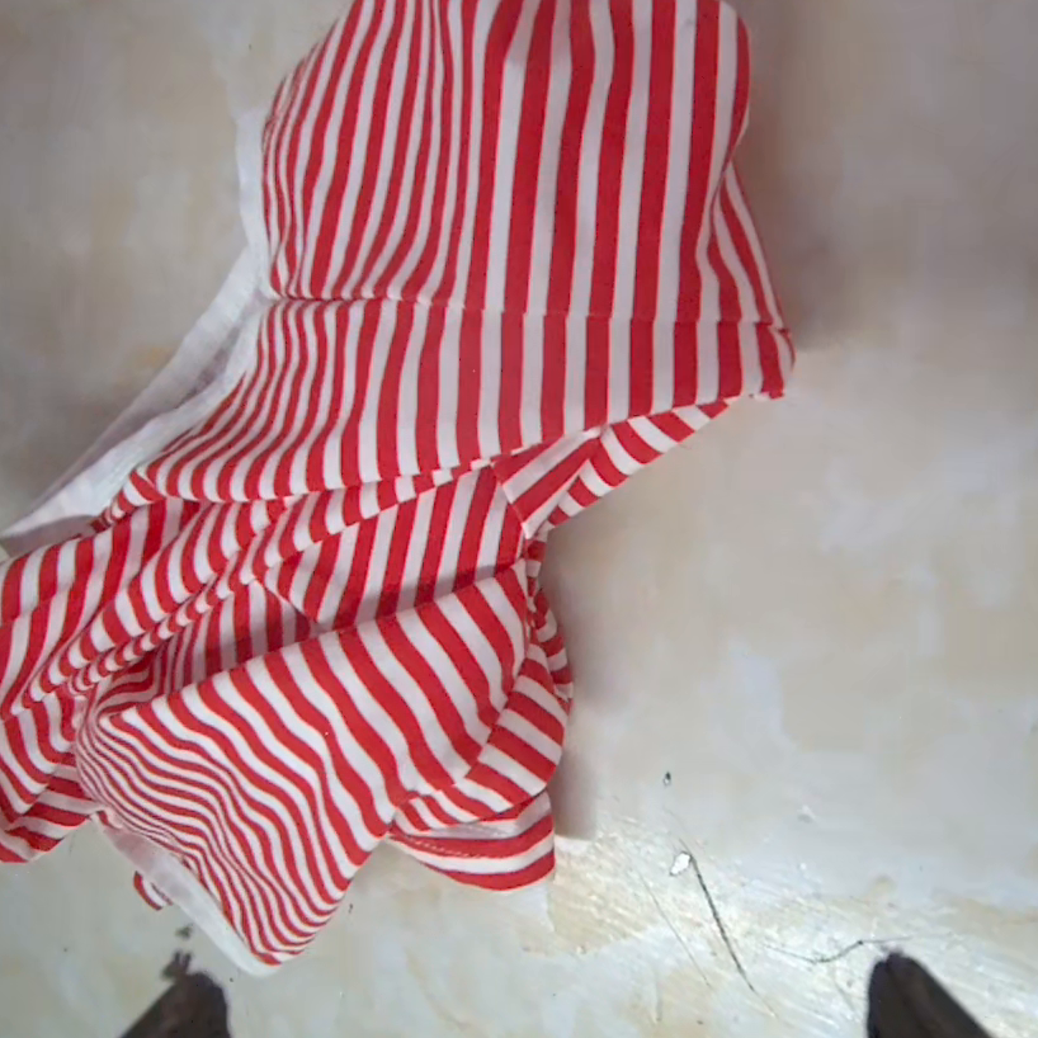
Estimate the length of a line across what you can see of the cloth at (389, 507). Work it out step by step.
True size ≈ 29.1 cm
Edge pixels: (132, 859), (742, 27)
Apparent size = √((742 − 132)² + (859 − 27)²) = 1032 px
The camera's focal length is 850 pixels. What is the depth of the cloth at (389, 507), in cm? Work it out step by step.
Distance = focal length × true size ÷ apparent size = 850 × 29.1 ÷ 1032 = 24.0 cm
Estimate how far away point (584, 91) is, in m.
0.184
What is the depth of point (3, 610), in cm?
25.8
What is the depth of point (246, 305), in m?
0.289
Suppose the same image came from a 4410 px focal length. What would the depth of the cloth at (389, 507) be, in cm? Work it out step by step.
Distance = focal length × true size ÷ apparent size = 4410 × 29.1 ÷ 1032 = 124.4 cm
